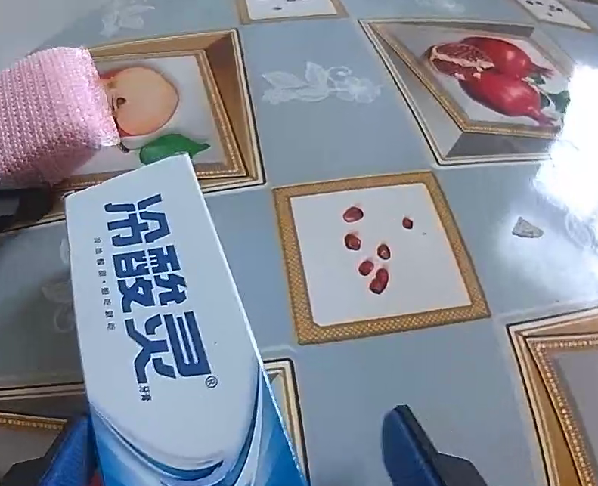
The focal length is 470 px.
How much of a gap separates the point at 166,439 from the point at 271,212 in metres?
0.101

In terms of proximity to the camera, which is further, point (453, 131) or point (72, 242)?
point (453, 131)

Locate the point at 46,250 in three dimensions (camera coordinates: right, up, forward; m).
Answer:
(-0.103, -0.001, 0.172)

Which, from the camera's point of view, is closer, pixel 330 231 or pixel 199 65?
pixel 330 231

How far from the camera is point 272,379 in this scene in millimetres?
140

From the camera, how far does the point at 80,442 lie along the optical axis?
95mm

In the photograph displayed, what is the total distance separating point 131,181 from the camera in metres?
0.146

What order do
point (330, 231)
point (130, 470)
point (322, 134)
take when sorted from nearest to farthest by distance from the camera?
point (130, 470), point (330, 231), point (322, 134)

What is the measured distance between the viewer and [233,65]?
23.9 centimetres

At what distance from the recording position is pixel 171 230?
0.434 ft

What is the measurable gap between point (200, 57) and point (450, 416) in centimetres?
21.9

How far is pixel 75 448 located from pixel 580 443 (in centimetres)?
15.0

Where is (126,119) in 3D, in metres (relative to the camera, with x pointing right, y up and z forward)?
(-0.084, 0.063, 0.215)

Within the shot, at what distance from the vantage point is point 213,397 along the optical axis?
10.3 cm

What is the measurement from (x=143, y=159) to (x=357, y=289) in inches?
4.42

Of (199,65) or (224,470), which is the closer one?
(224,470)

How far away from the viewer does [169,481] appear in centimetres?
9.1

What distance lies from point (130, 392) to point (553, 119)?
9.09 inches

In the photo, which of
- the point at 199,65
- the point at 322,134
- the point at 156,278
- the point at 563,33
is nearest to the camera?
the point at 156,278

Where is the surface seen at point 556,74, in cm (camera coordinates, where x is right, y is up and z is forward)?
(15.8, 10.6, 23.9)

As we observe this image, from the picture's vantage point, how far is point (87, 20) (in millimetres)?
280

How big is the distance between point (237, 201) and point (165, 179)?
1.63 inches

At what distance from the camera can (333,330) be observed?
149mm
